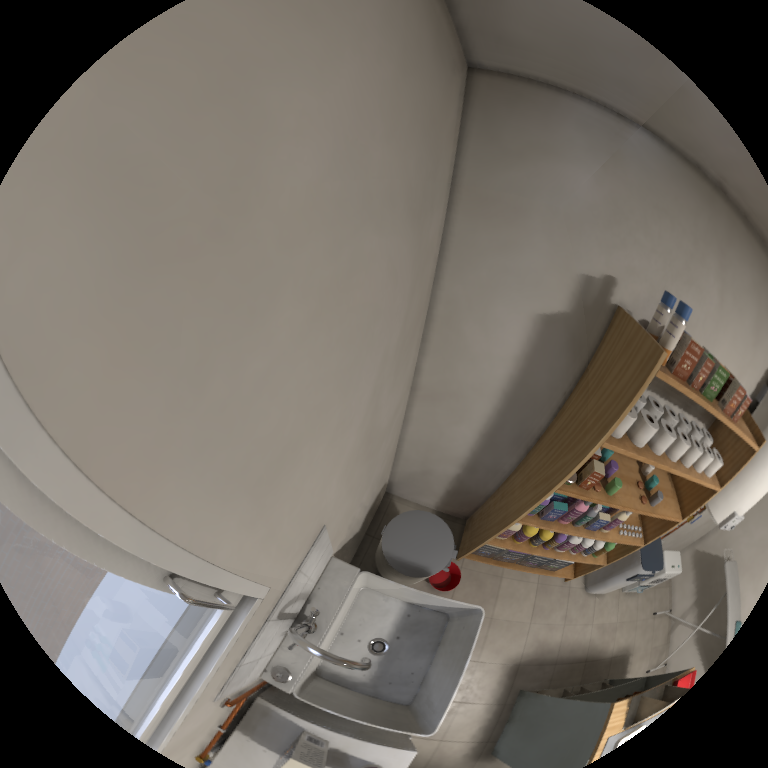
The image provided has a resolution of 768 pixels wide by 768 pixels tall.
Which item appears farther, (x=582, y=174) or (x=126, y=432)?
(x=582, y=174)

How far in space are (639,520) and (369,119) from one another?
2.024 m

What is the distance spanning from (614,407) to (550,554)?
1.117 m

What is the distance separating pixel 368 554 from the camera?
148.7 cm

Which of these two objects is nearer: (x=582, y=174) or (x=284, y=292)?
(x=284, y=292)

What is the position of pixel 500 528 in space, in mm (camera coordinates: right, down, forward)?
(577, 715, 1064)

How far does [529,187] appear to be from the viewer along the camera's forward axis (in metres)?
0.547

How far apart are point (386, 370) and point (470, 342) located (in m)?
0.460

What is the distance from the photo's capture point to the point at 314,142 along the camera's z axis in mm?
146

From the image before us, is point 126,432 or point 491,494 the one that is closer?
point 126,432

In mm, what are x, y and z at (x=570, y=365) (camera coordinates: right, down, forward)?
(715, -71, 821)

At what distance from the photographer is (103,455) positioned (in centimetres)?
8.1

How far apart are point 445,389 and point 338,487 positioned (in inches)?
27.57

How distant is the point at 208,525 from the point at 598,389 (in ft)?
3.342

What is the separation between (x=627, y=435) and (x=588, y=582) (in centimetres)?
170.3

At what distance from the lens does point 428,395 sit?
1181 millimetres

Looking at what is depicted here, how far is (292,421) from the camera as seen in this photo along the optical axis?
293mm

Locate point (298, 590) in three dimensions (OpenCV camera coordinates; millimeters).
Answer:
(-223, 539, 505)

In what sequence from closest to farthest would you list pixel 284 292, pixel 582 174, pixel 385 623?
1. pixel 284 292
2. pixel 582 174
3. pixel 385 623

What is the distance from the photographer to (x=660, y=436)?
51.7 cm

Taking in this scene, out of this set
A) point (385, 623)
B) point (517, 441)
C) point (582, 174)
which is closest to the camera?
point (582, 174)

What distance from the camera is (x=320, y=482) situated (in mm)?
449

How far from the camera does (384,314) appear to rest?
0.487 metres
